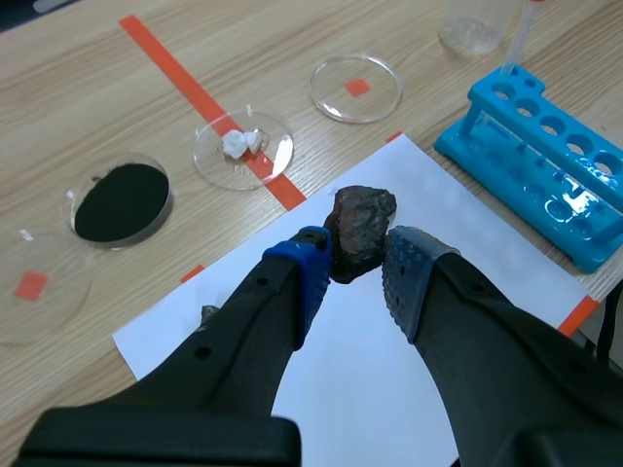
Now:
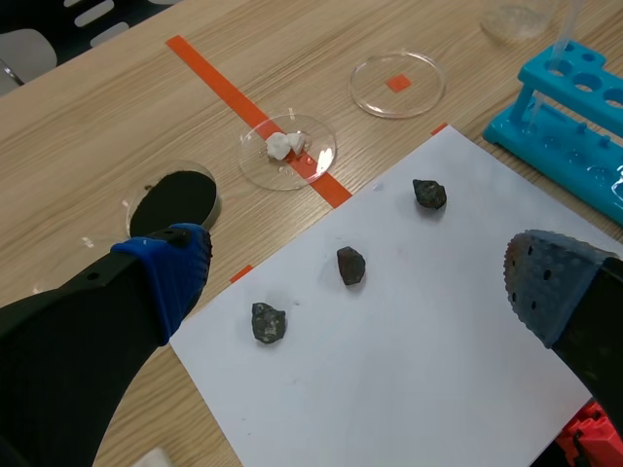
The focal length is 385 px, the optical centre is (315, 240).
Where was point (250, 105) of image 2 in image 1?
[208, 98]
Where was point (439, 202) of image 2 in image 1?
[389, 211]
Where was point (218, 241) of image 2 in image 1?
[169, 239]
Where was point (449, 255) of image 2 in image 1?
hidden
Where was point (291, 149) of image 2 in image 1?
[248, 148]
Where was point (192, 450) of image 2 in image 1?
hidden
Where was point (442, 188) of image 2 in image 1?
[392, 197]
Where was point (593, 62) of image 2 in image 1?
[534, 88]
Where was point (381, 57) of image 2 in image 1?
[342, 59]
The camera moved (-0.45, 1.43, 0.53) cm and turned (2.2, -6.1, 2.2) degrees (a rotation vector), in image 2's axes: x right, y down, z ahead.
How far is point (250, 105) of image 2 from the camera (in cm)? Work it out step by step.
Match in image 1: (208, 98)
Lens distortion: small
Corrected for the turn = (208, 98) rotated by (-2.2, 6.1, -2.2) degrees = (247, 121)
Disparity in y = 121 - 105 = 16 px
Pixels from centre = 121 - 240 = -119 px
Depth = (focal length * move down - pixels from centre * move ahead) / disparity = (385 * 1.43 - (-119) * 0.53) / 16 = (550.55 - (-63.07)) / 16 = 613.62 / 16 = 38.4 cm
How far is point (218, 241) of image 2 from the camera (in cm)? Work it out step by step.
Match in image 1: (169, 239)
Lens distortion: small
Corrected for the turn = (169, 239) rotated by (-2.2, 6.1, -2.2) degrees = (214, 258)
Disparity in y = 258 - 241 = 17 px
Pixels from centre = 258 - 240 = 18 px
Depth = (focal length * move down - pixels from centre * move ahead) / disparity = (385 * 1.43 - 18 * 0.53) / 17 = (550.55 - 9.54) / 17 = 541.01 / 17 = 31.8 cm
